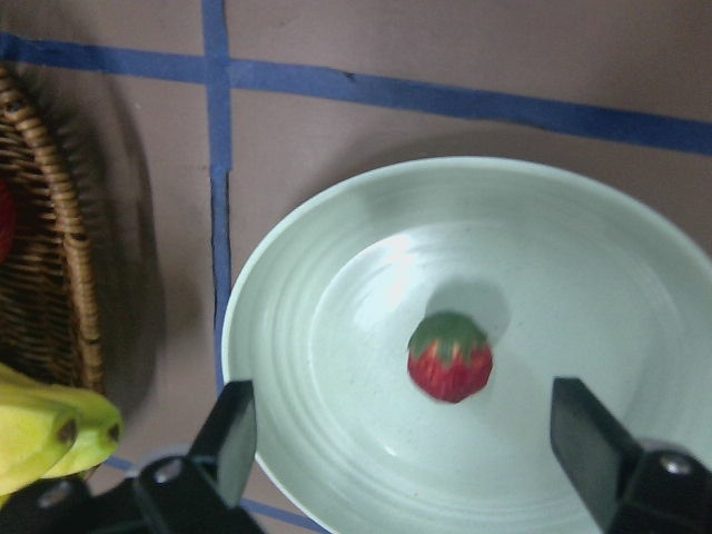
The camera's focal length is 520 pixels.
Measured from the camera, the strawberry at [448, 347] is 193mm away.
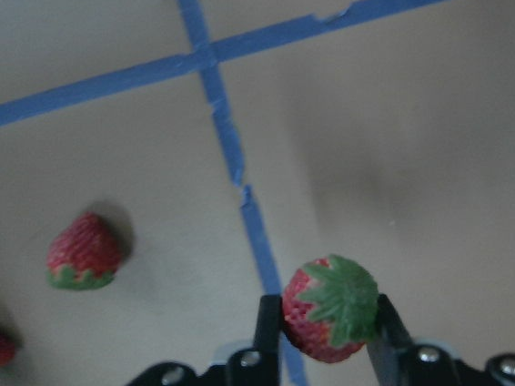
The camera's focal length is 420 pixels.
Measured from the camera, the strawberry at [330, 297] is 129mm away.
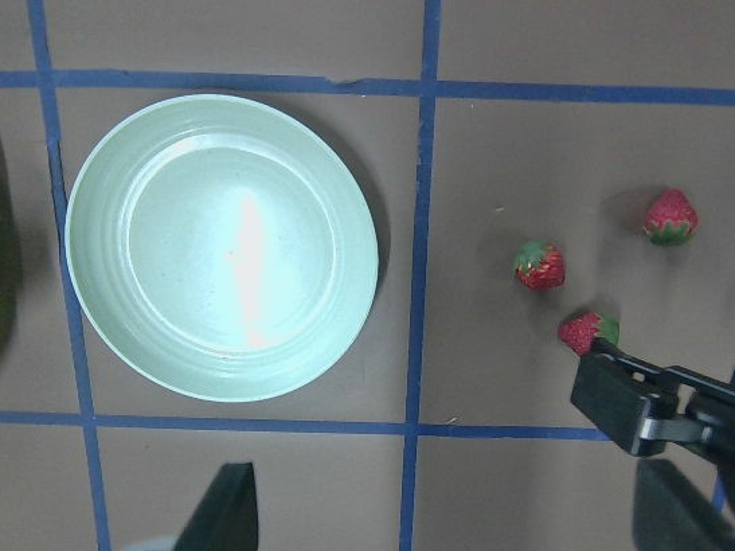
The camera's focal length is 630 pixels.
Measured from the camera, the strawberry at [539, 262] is 401mm away.
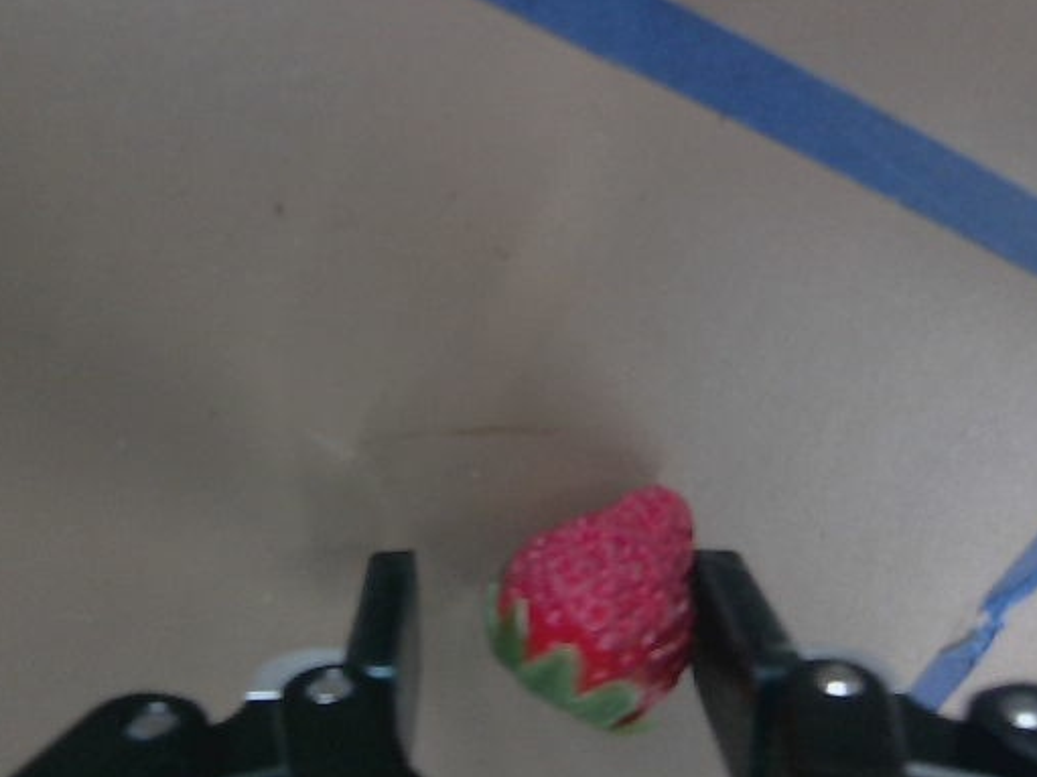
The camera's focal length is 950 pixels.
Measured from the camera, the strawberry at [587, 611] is 139mm away.
